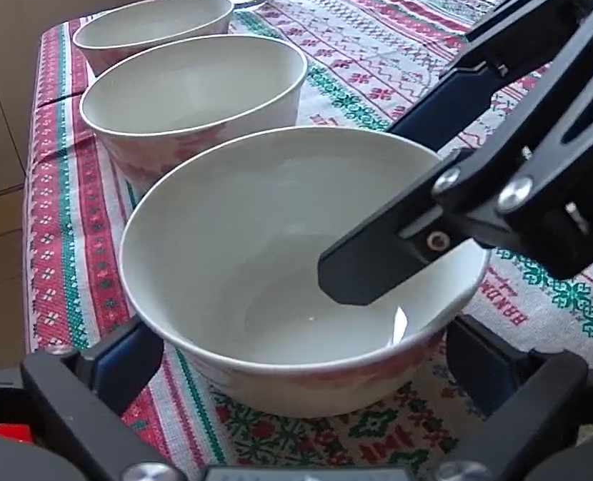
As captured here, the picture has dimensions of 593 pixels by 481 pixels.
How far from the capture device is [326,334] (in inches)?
6.88

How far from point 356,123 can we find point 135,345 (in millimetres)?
213

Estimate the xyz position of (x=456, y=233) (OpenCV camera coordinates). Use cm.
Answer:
(3.4, -0.1, 11.1)

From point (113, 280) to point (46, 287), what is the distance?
0.034m

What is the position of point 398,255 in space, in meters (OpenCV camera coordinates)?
(0.024, 0.004, 0.126)

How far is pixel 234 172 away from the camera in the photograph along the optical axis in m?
0.187

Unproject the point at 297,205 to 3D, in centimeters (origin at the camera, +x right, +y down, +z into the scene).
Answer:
(0.0, -1.3, 19.2)

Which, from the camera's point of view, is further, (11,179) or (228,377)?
(11,179)

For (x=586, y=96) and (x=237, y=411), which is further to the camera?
(x=237, y=411)

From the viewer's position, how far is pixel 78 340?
0.194m

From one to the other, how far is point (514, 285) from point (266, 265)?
0.097 meters

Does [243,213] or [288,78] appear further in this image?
[288,78]

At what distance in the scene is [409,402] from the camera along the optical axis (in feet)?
0.536

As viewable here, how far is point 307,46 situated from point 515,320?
29.8cm

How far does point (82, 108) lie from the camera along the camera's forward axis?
0.759ft

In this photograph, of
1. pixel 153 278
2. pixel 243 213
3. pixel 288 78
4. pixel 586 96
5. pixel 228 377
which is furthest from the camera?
pixel 288 78

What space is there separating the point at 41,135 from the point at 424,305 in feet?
0.930

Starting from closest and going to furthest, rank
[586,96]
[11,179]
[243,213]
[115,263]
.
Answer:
1. [586,96]
2. [243,213]
3. [115,263]
4. [11,179]

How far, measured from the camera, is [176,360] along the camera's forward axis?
185 millimetres

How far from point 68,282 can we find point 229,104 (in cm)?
13.3

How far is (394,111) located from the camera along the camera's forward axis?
1.021 ft

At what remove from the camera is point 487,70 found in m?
0.169

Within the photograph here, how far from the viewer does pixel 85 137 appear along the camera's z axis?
31.2 centimetres
